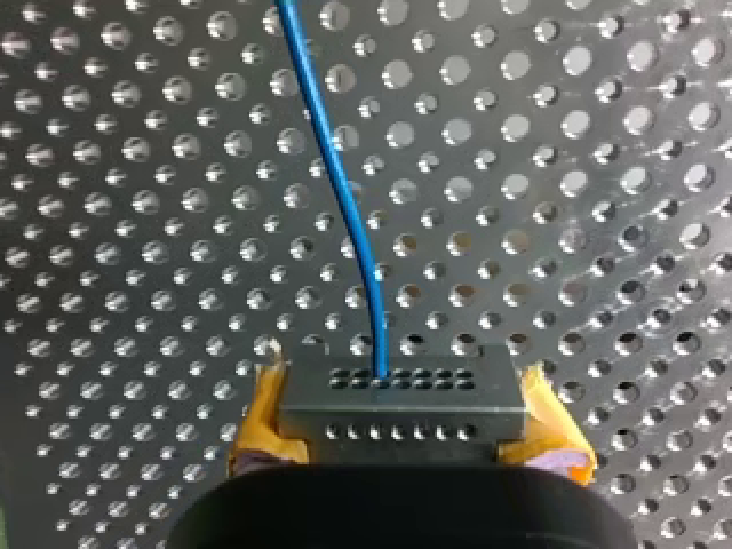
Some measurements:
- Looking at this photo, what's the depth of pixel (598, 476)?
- Somewhere near 10.6in.
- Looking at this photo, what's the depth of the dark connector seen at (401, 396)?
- Somewhere near 4.5in.
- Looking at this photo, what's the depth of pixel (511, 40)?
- Somewhere near 9.0in.
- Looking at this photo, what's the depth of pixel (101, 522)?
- Somewhere near 12.8in.
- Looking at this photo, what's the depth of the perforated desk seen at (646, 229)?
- Somewhere near 9.4in.
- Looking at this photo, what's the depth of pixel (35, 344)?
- Somewhere near 11.8in.
